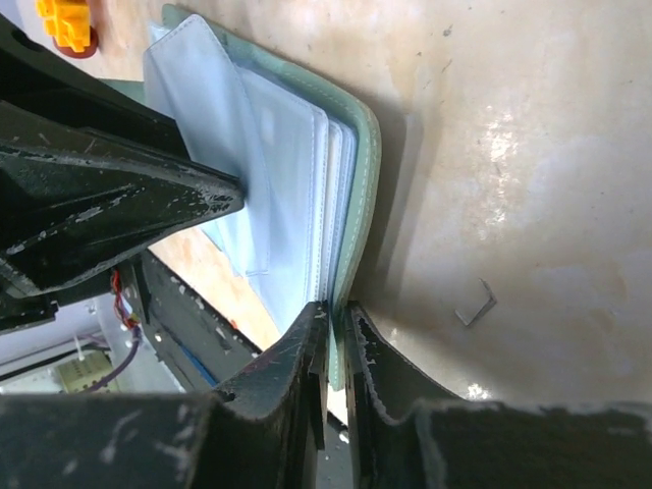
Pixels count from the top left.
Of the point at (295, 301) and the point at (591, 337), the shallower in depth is the point at (591, 337).
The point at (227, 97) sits 163 mm from the camera.
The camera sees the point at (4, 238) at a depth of 145 mm.
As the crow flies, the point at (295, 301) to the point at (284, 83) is 75 mm.
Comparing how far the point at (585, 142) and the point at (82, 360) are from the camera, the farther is the point at (82, 360).
